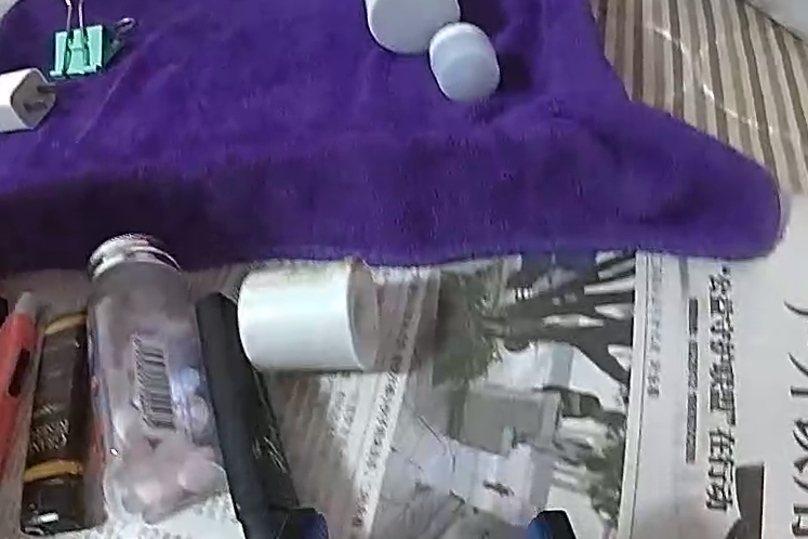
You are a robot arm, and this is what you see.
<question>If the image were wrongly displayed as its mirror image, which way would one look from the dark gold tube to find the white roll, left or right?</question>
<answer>left</answer>
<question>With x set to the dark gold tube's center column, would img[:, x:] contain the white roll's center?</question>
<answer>yes</answer>
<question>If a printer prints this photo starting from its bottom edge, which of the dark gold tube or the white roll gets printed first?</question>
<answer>the dark gold tube</answer>
